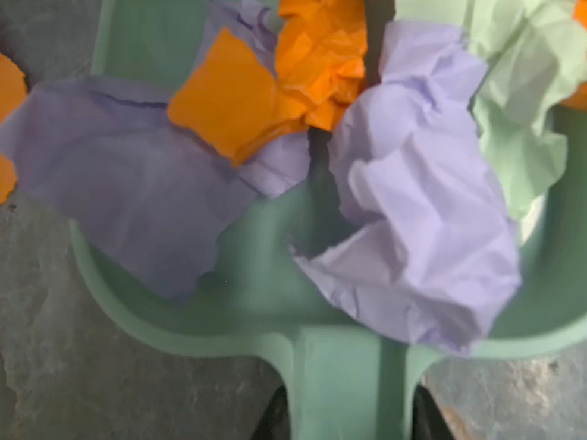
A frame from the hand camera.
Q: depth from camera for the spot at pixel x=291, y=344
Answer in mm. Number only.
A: 86
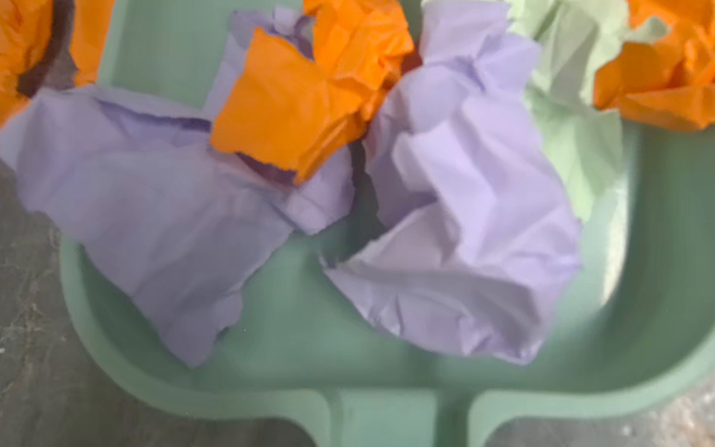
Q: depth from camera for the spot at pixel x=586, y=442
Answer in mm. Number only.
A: 126
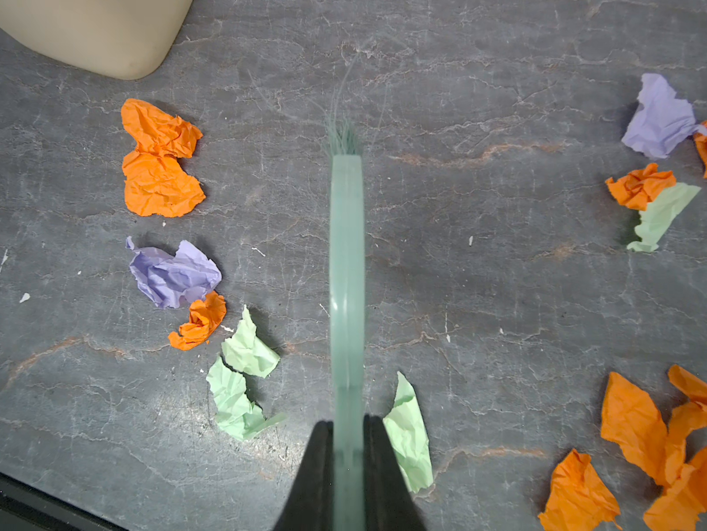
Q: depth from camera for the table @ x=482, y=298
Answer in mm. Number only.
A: 279
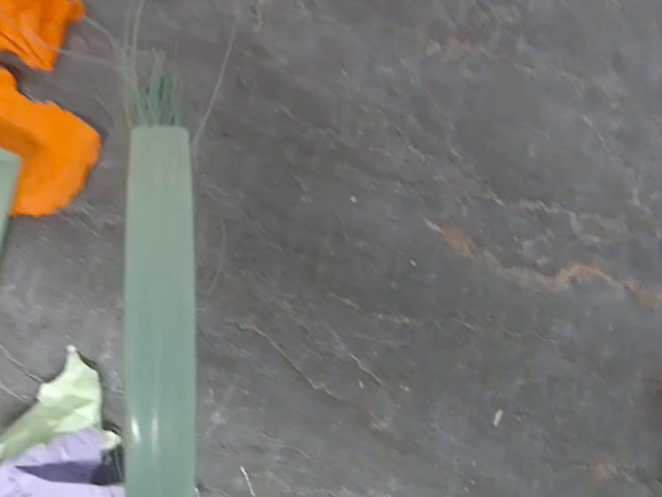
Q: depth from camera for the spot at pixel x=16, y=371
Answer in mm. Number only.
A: 233
